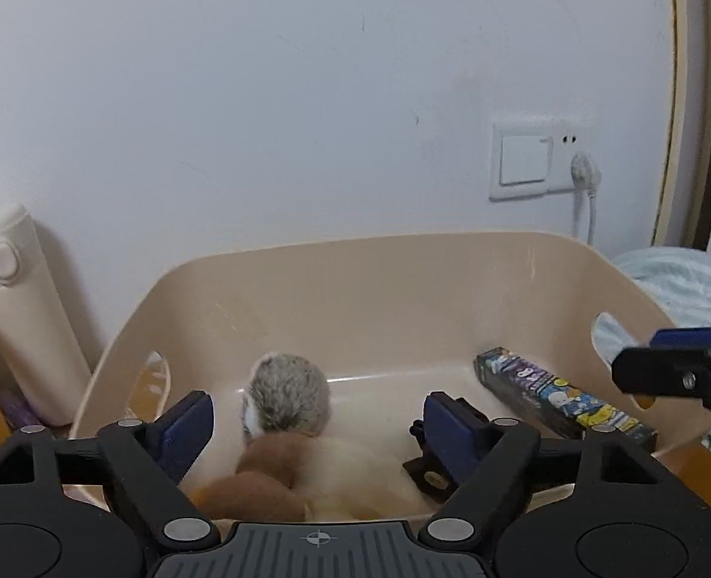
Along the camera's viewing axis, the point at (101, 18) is 25.7cm out.
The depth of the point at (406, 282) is 33.0cm.
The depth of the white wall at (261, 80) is 33.0cm.
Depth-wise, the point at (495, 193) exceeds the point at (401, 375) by 9.5cm.
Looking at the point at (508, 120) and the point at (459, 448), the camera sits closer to the point at (459, 448).
